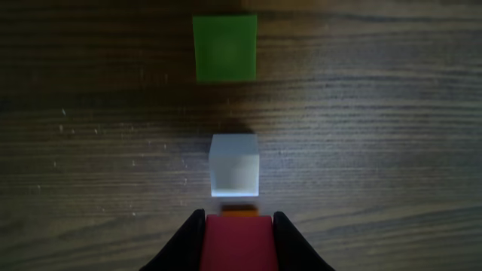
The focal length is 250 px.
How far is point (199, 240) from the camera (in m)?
0.075
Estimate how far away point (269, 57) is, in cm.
12.7
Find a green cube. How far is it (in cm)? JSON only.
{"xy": [224, 47], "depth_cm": 10.2}
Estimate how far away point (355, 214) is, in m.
0.170
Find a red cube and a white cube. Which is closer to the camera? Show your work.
Red cube: at (239, 245), depth ≈ 7.7 cm
White cube: at (235, 163), depth ≈ 12.5 cm
Comparison: 7.7 < 12.5
Closer: red cube
